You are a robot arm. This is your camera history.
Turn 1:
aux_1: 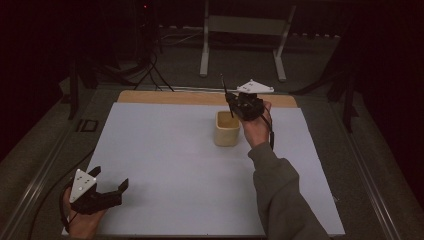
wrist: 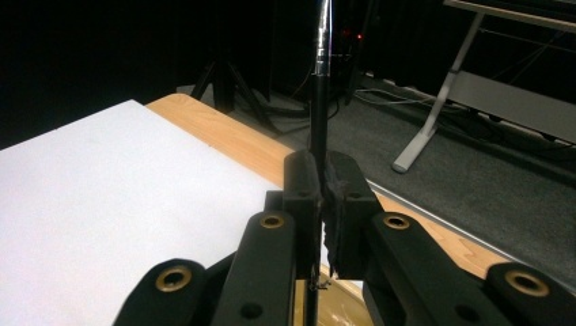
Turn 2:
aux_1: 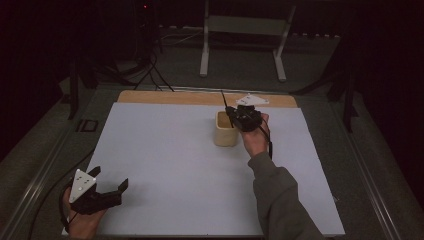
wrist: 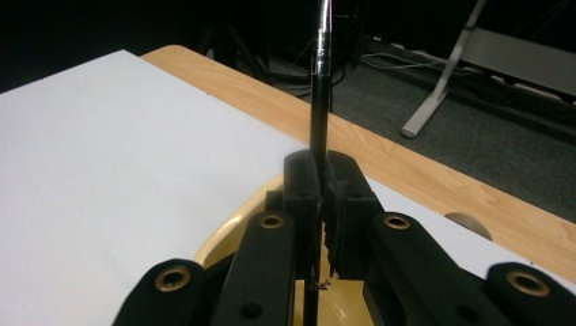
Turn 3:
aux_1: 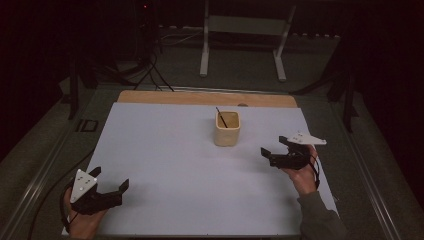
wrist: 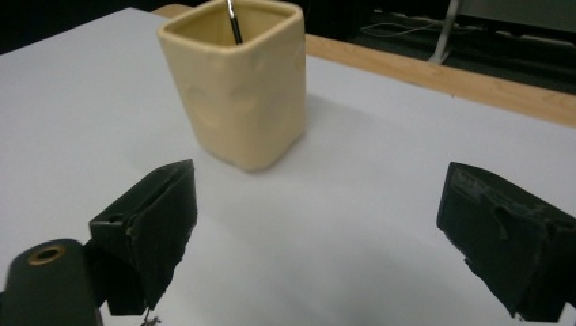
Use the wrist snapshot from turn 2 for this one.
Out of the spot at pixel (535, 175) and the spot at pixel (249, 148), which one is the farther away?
The spot at pixel (535, 175).
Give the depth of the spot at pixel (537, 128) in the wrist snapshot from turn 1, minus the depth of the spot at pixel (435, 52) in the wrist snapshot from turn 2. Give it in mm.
-525 mm.
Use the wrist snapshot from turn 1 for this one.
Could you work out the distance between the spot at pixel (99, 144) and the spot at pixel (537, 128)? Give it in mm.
1660 mm.
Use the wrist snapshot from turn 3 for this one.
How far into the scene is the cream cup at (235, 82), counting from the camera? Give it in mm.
183 mm.
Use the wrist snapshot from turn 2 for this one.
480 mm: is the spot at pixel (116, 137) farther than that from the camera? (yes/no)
No.
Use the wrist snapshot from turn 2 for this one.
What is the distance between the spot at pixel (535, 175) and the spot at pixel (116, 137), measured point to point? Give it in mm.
1554 mm.
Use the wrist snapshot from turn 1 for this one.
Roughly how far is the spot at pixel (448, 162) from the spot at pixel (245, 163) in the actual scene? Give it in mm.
1390 mm.
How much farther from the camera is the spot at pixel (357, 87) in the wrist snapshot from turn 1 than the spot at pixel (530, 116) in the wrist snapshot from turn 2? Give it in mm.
492 mm.
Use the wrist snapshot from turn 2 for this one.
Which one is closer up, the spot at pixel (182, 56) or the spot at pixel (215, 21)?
The spot at pixel (182, 56).
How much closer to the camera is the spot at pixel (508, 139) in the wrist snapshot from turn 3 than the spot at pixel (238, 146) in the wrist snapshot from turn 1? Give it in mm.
216 mm.
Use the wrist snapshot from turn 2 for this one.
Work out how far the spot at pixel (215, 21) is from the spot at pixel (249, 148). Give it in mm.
1275 mm.
